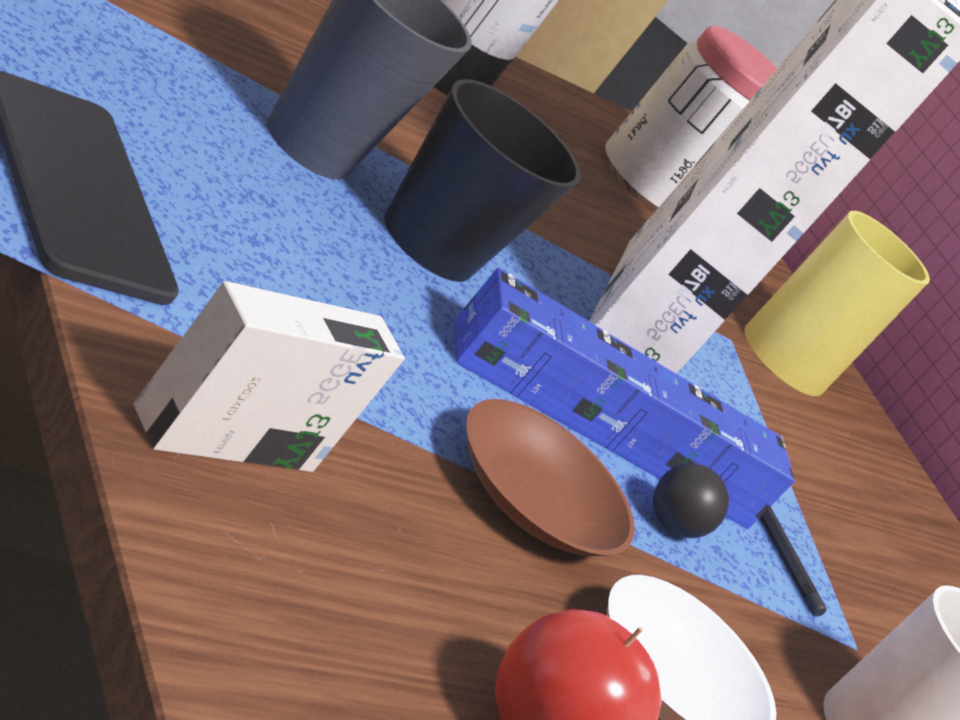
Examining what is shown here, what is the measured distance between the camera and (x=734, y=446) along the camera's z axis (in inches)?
40.41

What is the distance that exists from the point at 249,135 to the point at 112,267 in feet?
0.728

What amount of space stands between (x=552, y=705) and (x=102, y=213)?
1.025 feet

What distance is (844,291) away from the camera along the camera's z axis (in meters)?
1.233

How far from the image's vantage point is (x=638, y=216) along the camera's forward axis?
1327 millimetres

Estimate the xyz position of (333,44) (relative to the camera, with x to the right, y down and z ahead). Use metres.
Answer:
(-0.079, -0.170, 1.017)

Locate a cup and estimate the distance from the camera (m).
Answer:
[363, 79], 1.016 m

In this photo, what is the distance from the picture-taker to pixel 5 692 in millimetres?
1566

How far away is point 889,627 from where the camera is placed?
1.081 meters

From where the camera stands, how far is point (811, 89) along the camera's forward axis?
1008mm

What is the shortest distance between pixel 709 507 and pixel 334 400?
0.853ft

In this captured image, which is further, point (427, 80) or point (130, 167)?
point (427, 80)

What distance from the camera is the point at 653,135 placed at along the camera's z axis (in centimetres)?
133.4

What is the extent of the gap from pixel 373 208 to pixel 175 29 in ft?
0.509

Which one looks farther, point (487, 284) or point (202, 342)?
point (487, 284)

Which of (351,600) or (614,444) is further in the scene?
(614,444)

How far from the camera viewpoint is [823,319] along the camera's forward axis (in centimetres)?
124.3

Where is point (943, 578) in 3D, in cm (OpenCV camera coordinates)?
(29.1, 13.7, 118.4)

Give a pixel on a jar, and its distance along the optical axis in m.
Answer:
(685, 113), 1.319 m
